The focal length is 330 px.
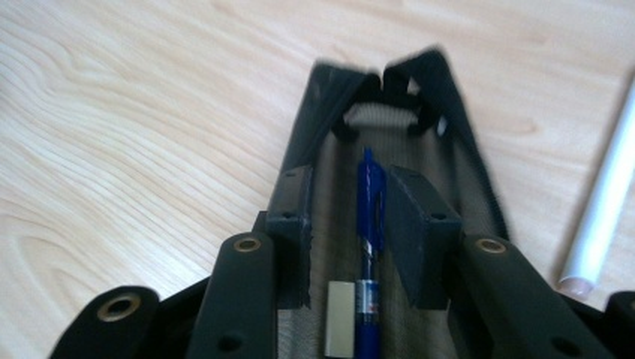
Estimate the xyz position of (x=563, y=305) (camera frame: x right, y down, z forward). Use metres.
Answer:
(0.041, 0.021, 0.053)

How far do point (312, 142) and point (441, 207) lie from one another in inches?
2.26

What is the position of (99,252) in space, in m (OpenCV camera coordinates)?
(-0.136, 0.046, 0.202)

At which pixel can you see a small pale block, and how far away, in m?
(339, 317), 0.155 m

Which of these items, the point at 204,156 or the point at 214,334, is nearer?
the point at 214,334

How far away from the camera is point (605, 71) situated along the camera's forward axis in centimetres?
19.4

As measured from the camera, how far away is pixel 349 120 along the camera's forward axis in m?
0.207

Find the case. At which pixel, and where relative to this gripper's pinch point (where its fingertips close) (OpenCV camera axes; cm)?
[322,112], offset (-0.6, -3.4, 2.4)

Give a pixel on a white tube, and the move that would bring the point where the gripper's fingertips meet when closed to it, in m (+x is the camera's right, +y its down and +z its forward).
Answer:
(607, 195), offset (0.142, 0.002, 0.055)

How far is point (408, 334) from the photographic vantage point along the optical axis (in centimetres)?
15.6

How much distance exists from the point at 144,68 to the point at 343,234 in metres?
0.207

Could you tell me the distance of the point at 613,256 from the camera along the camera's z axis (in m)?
0.158

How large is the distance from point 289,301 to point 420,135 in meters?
0.147

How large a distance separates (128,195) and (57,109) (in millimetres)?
110

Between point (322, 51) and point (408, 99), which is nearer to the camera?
point (408, 99)

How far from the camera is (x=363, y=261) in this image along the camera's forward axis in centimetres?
16.8

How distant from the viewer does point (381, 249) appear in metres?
0.170

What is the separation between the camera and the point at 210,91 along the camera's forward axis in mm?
236

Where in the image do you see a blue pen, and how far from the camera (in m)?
(367, 225), 0.173 m

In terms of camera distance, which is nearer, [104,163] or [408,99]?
[408,99]

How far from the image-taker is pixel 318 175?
0.643ft
